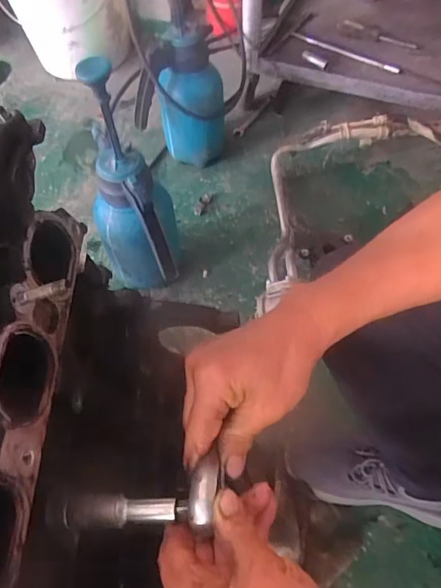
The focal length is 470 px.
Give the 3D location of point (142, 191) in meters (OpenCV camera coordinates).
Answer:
(-0.112, -0.147, 0.678)

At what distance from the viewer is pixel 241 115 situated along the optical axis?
1171 mm

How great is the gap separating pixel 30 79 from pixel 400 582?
1.43 meters

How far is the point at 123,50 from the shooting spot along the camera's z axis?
1.24 metres

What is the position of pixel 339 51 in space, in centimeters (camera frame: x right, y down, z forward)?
(26.7, -54.9, 108.0)

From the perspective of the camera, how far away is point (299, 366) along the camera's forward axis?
12.35 inches

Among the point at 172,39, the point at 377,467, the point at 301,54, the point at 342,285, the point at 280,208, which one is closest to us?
the point at 342,285

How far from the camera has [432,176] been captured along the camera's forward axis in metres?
1.06

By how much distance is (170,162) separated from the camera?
109.6cm

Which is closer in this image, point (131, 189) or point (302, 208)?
point (131, 189)

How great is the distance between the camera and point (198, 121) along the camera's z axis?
958mm

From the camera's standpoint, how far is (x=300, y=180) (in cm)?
102.6

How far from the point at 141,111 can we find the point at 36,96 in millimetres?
584

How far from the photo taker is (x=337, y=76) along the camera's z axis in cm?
106.2

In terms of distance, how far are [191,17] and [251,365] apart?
1.46m

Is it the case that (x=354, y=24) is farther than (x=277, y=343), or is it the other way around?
(x=354, y=24)

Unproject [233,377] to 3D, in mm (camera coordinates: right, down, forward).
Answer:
(8, 54, 307)

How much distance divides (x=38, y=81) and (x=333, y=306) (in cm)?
127.9

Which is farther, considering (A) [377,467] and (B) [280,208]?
(B) [280,208]

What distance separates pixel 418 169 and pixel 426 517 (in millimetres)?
732

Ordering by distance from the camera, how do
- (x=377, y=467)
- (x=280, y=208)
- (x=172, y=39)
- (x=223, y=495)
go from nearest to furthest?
(x=223, y=495) → (x=377, y=467) → (x=172, y=39) → (x=280, y=208)

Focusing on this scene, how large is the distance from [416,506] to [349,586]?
0.14 metres

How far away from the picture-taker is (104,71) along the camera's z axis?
1.763 ft
